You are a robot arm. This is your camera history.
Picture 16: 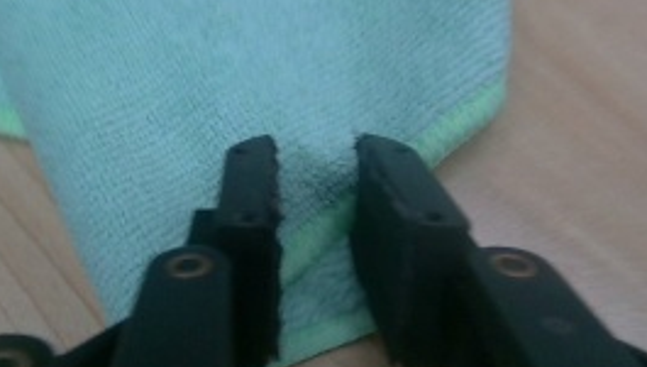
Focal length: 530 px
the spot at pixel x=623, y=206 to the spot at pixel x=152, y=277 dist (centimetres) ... 10.1
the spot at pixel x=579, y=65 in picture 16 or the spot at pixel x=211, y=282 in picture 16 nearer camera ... spot at pixel x=211, y=282 in picture 16
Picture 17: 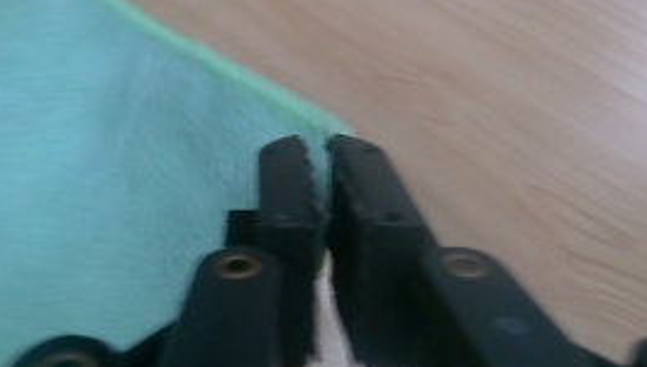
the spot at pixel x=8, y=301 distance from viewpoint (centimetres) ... 16.4
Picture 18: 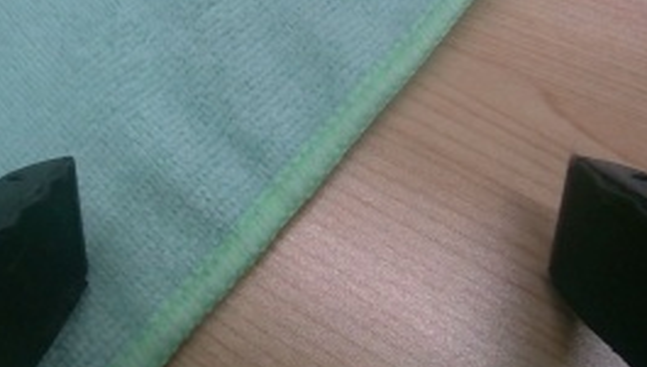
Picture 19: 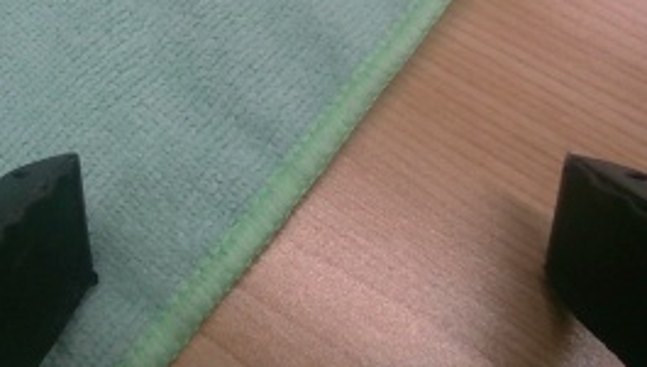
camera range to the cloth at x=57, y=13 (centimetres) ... 11.8
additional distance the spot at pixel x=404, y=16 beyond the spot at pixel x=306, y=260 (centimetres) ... 2.4
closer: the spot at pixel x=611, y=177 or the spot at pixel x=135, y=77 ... spot at pixel x=611, y=177
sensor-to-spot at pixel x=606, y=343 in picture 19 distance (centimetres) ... 8.2
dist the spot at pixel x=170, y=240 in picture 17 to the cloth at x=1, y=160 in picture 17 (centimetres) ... 7.3
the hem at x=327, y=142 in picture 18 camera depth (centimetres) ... 11.2
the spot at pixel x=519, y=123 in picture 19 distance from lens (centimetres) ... 11.6
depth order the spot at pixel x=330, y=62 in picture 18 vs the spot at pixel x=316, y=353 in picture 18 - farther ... spot at pixel x=330, y=62 in picture 18
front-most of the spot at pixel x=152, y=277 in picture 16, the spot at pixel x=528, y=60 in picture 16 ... spot at pixel x=152, y=277 in picture 16
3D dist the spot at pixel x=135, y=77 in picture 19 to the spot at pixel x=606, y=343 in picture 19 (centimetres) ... 9.9
